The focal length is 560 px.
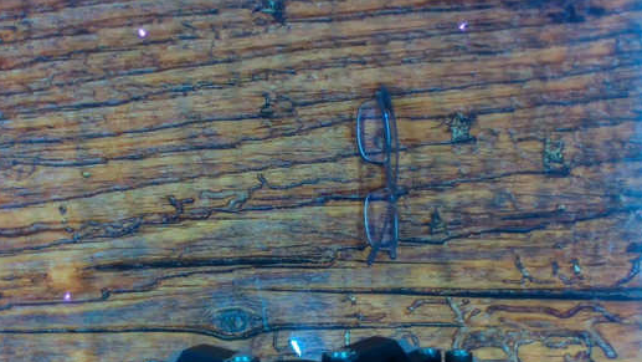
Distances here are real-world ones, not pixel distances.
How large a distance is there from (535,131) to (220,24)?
0.263 metres

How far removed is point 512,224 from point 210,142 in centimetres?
24.8

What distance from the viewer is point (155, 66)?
0.437 m

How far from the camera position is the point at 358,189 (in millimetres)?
446

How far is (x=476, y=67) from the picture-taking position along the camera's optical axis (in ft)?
1.489

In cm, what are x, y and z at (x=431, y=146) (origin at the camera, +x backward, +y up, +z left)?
(-45.1, 2.7, -8.8)

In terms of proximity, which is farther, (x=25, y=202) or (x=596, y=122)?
(x=596, y=122)

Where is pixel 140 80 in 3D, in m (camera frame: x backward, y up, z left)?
(-0.436, 0.078, 0.140)

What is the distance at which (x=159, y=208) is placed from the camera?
1.430ft

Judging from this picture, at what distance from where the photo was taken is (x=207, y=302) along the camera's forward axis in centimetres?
43.7

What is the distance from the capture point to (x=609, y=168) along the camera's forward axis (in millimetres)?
460

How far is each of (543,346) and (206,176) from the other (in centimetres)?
30.1

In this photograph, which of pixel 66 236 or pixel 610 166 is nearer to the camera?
pixel 66 236

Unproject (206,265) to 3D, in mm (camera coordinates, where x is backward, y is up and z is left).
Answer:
(-438, -67, 90)

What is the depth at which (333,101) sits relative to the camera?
0.446 metres

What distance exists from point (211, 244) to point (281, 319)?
81 mm

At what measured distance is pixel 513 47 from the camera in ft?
1.496

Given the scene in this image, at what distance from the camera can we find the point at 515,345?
17.83 inches

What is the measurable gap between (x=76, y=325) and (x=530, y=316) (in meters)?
0.360

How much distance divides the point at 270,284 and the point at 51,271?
17.1 centimetres
